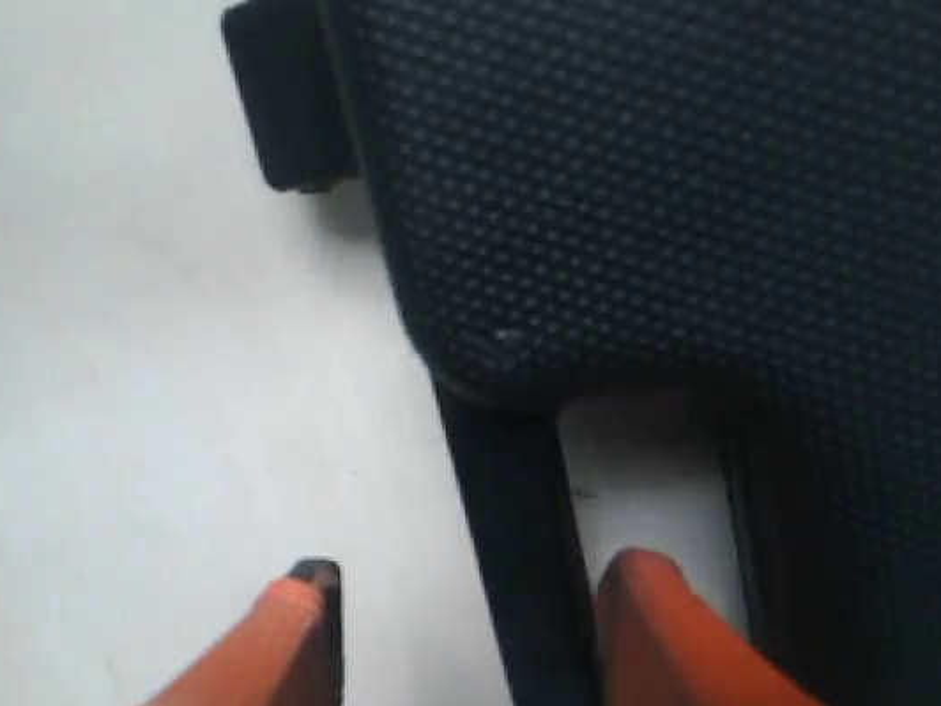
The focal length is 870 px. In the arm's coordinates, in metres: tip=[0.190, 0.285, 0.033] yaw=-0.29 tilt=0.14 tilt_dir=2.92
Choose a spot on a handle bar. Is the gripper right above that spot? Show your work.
Handle bar: at (503, 480)
Going straight down, the gripper lands at: (481, 605)
Offset right in the image ≈ 0.003 m
Offset up in the image ≈ 0.020 m
Image right, in the arm's axes = (cos(yaw), sin(yaw)) = (cos(-0.29), sin(-0.29)) = (0.958, -0.286)
Image up, in the arm's axes = (-sin(yaw), cos(yaw)) = (0.286, 0.958)
Move = offset right × image right + offset up × image up = 0.003 × (0.958, -0.286) + 0.020 × (0.286, 0.958) = (0.009, 0.018) m
New position = tip + move = (0.190, 0.285) + (0.009, 0.018) = (0.199, 0.303) m
Distance to move = √(0.009² + 0.018²) = 0.02012 m
Lined up (within 0.02 m)? 0.02012 ≥ 0.02, so no
